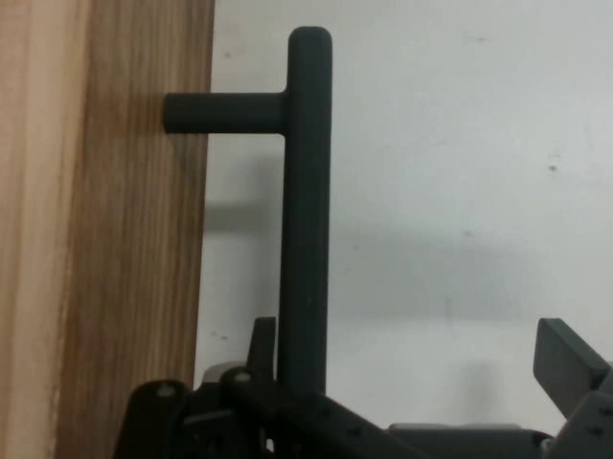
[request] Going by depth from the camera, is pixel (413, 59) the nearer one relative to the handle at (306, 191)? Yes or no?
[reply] No.
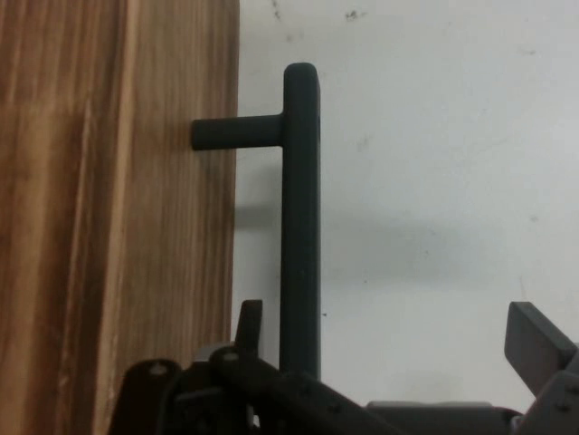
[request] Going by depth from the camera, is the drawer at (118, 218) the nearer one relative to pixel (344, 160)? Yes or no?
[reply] Yes.
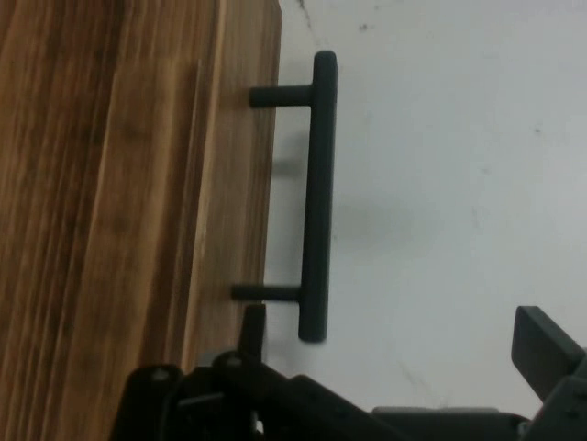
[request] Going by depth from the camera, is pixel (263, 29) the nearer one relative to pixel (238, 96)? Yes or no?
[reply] No.
